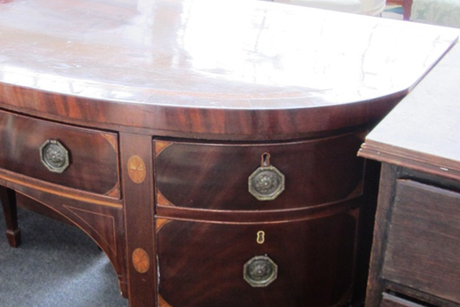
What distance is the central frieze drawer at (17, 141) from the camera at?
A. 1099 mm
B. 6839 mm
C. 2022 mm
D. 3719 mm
C

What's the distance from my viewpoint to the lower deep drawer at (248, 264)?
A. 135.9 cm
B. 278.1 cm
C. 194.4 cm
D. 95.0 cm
C

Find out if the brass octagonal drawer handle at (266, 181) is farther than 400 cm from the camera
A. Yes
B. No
B

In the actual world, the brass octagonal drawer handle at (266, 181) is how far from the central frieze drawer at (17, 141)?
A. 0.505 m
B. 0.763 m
A

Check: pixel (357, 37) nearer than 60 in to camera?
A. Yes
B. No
B

